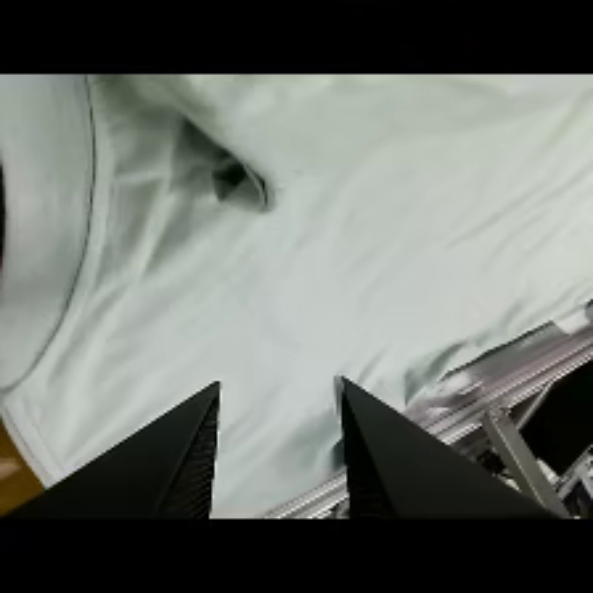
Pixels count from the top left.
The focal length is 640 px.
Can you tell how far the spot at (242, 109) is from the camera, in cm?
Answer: 20.8 centimetres
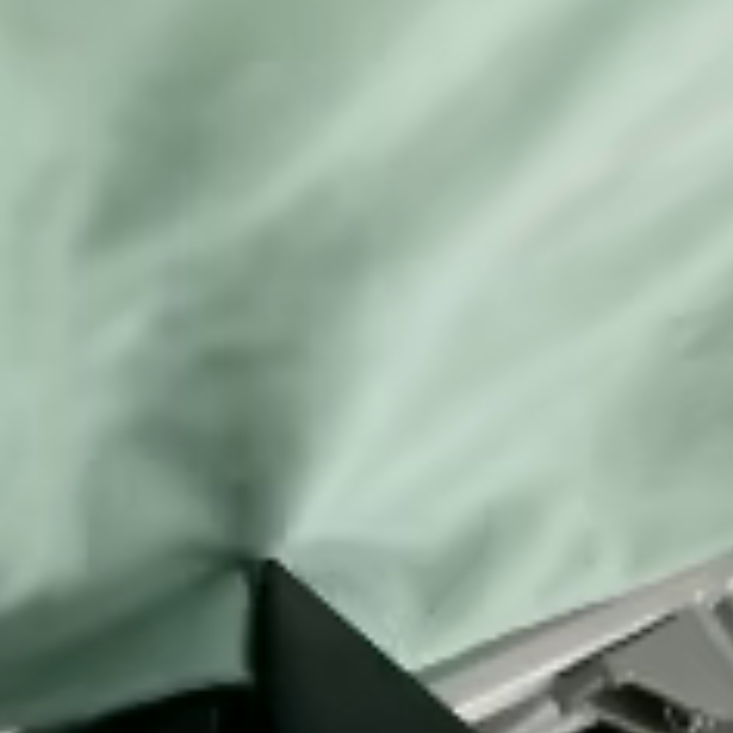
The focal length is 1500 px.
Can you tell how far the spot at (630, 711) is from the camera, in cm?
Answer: 32.8 centimetres
